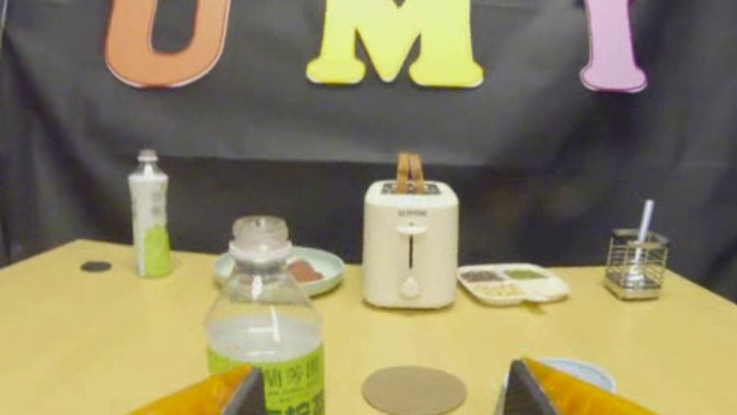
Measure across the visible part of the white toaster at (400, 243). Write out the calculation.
Real size ≈ 11.7 cm
Endpoints: (363, 242), (456, 245)
Size in the image = sqrt((456 - 363)^2 + (245 - 242)^2) = 93 px
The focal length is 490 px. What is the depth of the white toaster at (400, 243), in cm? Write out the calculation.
Distance from the camera = focal length * real size / size in the image = 490 * 11.7 / 93 = 61.6 cm
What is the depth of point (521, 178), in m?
0.918
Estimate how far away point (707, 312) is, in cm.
55.4
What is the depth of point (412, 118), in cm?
91.0
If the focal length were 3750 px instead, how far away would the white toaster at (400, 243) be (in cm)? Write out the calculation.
Distance from the camera = focal length * real size / size in the image = 3750 * 11.7 / 93 = 471.8 cm
